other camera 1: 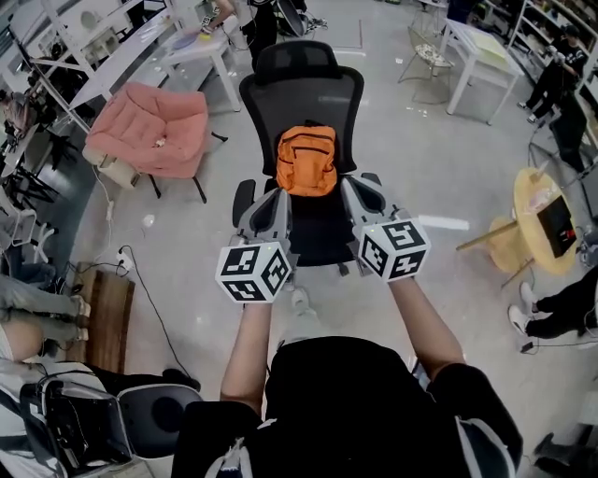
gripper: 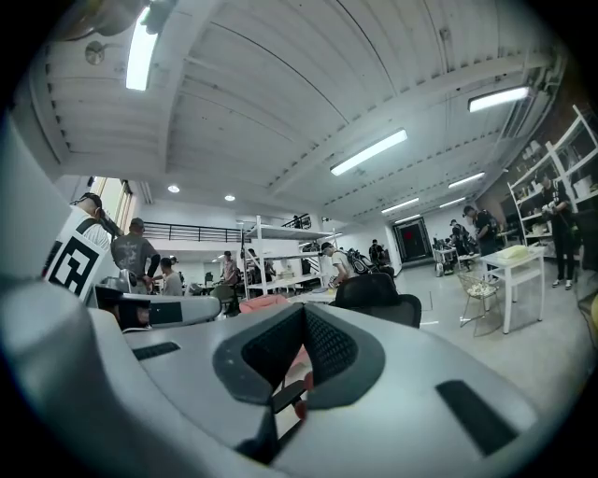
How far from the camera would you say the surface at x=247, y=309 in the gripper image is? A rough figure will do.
Approximately 1.5 meters
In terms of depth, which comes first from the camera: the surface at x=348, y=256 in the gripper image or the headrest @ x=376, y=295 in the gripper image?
The headrest @ x=376, y=295 in the gripper image
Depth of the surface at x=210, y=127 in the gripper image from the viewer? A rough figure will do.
Approximately 1.3 meters
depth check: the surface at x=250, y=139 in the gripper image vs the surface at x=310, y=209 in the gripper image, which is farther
The surface at x=310, y=209 in the gripper image
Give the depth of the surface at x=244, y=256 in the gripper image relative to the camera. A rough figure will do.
Approximately 2.2 meters
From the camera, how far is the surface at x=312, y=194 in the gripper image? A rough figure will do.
Approximately 3.6 meters
